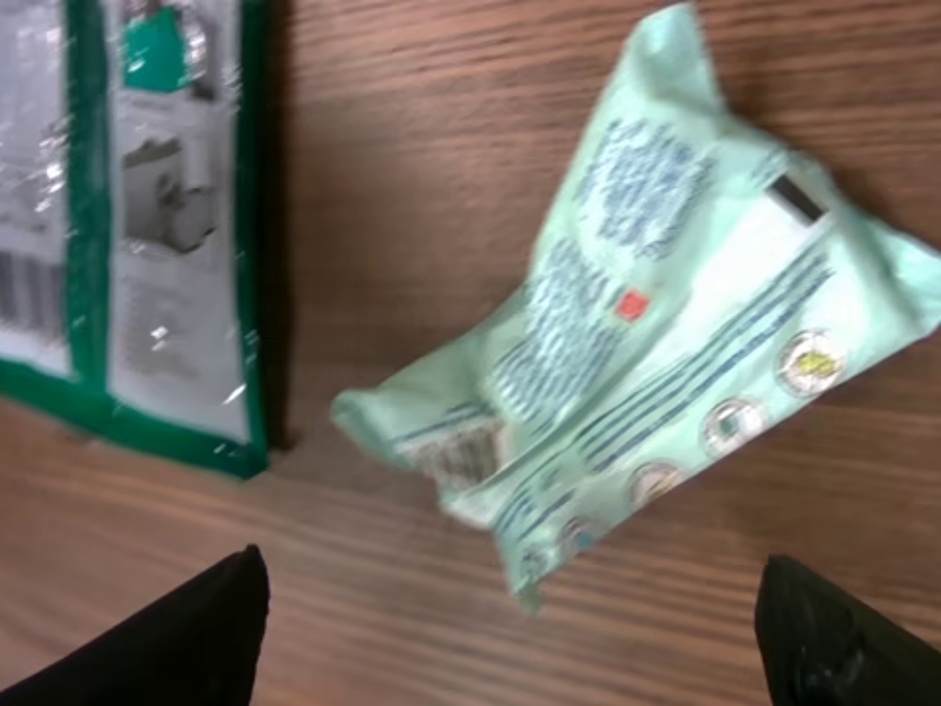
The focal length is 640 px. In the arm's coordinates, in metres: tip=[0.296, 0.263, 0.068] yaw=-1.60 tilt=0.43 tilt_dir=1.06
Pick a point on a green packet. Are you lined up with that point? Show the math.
Green packet: at (720, 293)
Where the gripper would land: (587, 478)
Error right in the picture ≈ 0.023 m
Error up in the picture ≈ 0.039 m
Picture right, in the arm's axes = (cos(yaw), sin(yaw)) = (cos(-1.60), sin(-1.60)) = (-0.029, -1.000)
Picture up, in the arm's axes = (-sin(yaw), cos(yaw)) = (1.000, -0.029)
Move = error right · picture right + error up · picture up = 0.023 · (-0.029, -1.000) + 0.039 · (1.000, -0.029) = (0.038, -0.024) m
New position = tip + move = (0.296, 0.263) + (0.038, -0.024) = (0.334, 0.239) m
Distance to move = √(0.038² + (-0.024)²) = 0.045 m
Lined up (within 0.02 m)? 0.045 ≥ 0.02, so no
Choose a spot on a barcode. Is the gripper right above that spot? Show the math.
Barcode: at (28, 281)
Where the gripper would land: (587, 478)
Error right in the picture ≈ -0.218 m
Error up in the picture ≈ 0.028 m
Picture right, in the arm's axes = (cos(yaw), sin(yaw)) = (cos(-1.60), sin(-1.60)) = (-0.029, -1.000)
Picture up, in the arm's axes = (-sin(yaw), cos(yaw)) = (1.000, -0.029)
Move = error right · picture right + error up · picture up = -0.218 · (-0.029, -1.000) + 0.028 · (1.000, -0.029) = (0.034, 0.217) m
New position = tip + move = (0.296, 0.263) + (0.034, 0.217) = (0.330, 0.480) m
Distance to move = √(0.034² + 0.217²) = 0.220 m
Lined up (within 0.02 m)? 0.220 ≥ 0.02, so no
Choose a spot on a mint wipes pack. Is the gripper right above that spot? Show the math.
Mint wipes pack: at (110, 85)
Where the gripper would land: (587, 478)
Error right in the picture ≈ -0.164 m
Error up in the picture ≈ 0.091 m
Picture right, in the arm's axes = (cos(yaw), sin(yaw)) = (cos(-1.60), sin(-1.60)) = (-0.029, -1.000)
Picture up, in the arm's axes = (-sin(yaw), cos(yaw)) = (1.000, -0.029)
Move = error right · picture right + error up · picture up = -0.164 · (-0.029, -1.000) + 0.091 · (1.000, -0.029) = (0.096, 0.161) m
New position = tip + move = (0.296, 0.263) + (0.096, 0.161) = (0.392, 0.424) m
Distance to move = √(0.096² + 0.161²) = 0.187 m
Lined up (within 0.02 m)? 0.187 ≥ 0.02, so no
